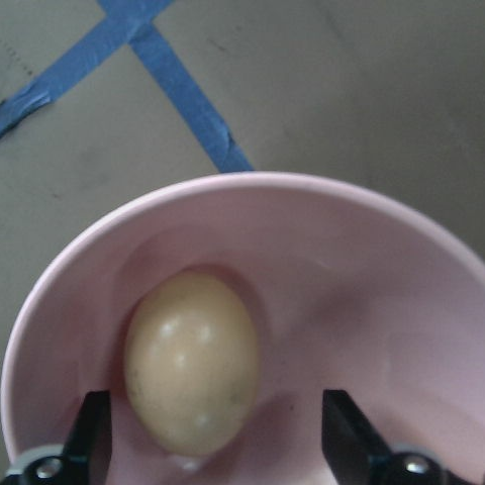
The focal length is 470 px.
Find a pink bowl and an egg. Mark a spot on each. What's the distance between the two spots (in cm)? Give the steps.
Pink bowl: pixel (370, 302), depth: about 14.5 cm
Egg: pixel (192, 346), depth: about 13.9 cm
Gap across the image: about 5.7 cm
Depth gap = 14.5 - 13.9 = 0.6 cm
Distance = sqrt(gap across the image^2 + depth gap^2) = sqrt(5.7^2 + 0.6^2) = 5.7 cm
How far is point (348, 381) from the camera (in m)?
0.159
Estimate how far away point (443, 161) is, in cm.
14.8
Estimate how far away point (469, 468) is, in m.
0.124
